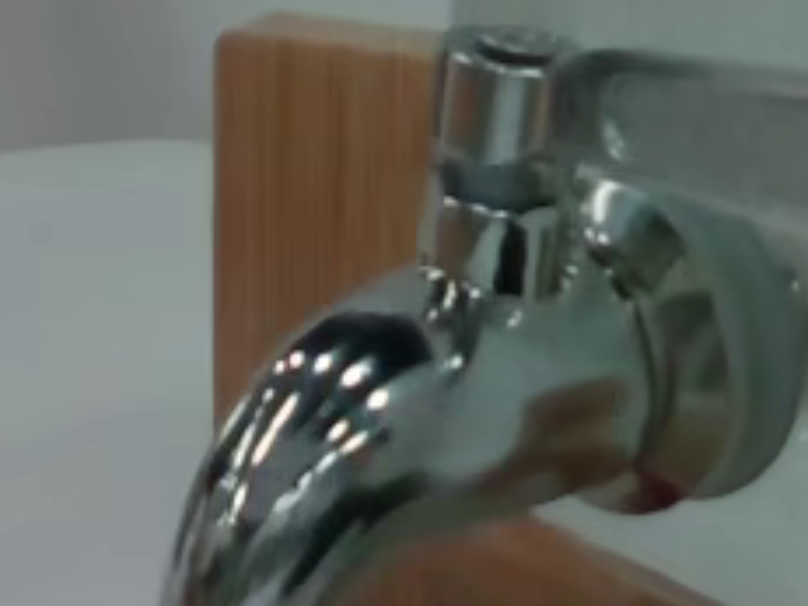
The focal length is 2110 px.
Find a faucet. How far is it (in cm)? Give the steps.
Location: (606, 331)
Edges: (374, 280), (735, 488)
Size in pixels = sqrt((735 - 374)**2 + (488 - 280)**2) = 417 px
Actual size ~ 4.2 cm
Depth = focal length * actual size / size in pixels = 2110 * 4.2 / 417 = 21.3 cm
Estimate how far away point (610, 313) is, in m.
0.195
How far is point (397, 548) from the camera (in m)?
0.187
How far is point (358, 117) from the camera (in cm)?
27.2
